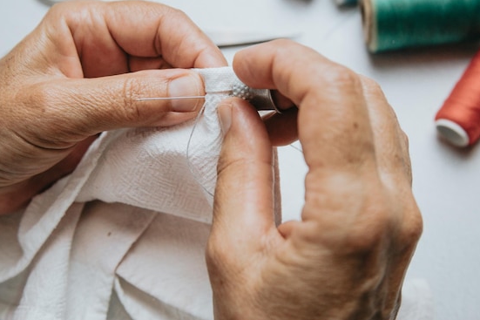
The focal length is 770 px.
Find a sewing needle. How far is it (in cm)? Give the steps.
Pixel: (172, 98)
Edges: (136, 99), (205, 96)
Size in pixels = √((205 - 136)² + (99 - 96)²) = 69 px
Real size ≈ 2.3 cm
Depth = focal length × real size / size in pixels = 770 × 2.3 / 69 = 25.7 cm
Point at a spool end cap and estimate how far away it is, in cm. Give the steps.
Pixel: (452, 132)
Edges: (436, 120), (468, 145)
Size in pixels = √((468 - 436)² + (145 - 120)²) = 41 px
Real size ≈ 1.7 cm
Depth = focal length × real size / size in pixels = 770 × 1.7 / 41 = 31.9 cm
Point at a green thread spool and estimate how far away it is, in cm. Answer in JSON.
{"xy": [427, 8], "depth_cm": 34.9}
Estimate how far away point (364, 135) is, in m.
0.221
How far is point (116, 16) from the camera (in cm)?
29.1
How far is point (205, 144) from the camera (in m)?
0.259
